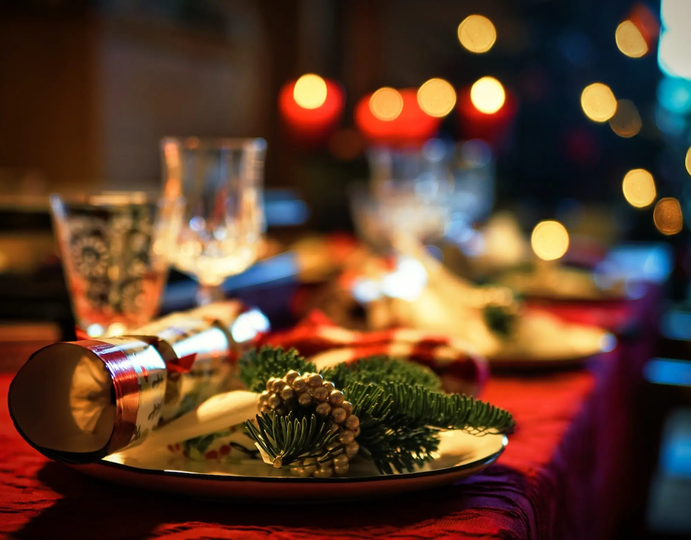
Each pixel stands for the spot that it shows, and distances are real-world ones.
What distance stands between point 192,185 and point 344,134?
12.6ft

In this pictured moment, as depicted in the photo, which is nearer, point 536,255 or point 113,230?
point 113,230

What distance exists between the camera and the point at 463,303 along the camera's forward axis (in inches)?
41.0

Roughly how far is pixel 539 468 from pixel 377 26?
19.3 feet

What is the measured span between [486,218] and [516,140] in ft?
5.05

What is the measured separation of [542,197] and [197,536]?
4931mm

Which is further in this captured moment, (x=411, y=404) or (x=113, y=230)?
(x=113, y=230)

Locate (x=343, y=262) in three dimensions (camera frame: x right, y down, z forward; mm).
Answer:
(-5, -16, 1721)

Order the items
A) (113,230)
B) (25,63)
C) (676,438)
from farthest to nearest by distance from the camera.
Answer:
(25,63) → (676,438) → (113,230)

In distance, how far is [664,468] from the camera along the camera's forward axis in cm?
259

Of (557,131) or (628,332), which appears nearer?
(628,332)

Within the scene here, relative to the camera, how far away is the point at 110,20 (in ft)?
14.5

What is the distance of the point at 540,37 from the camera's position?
406cm

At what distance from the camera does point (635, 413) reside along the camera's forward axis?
5.68 feet

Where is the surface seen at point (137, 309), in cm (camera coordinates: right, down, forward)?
(-20, 4, 77)

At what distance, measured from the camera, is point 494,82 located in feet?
9.39

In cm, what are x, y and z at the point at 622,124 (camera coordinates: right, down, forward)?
(143, -75, 402)

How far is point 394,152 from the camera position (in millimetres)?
1751

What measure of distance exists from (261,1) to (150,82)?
1447mm

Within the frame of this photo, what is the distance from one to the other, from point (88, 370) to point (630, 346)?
1.03 meters

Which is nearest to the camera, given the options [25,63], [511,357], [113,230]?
[113,230]

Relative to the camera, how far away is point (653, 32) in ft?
12.5

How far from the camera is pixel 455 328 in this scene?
983 millimetres
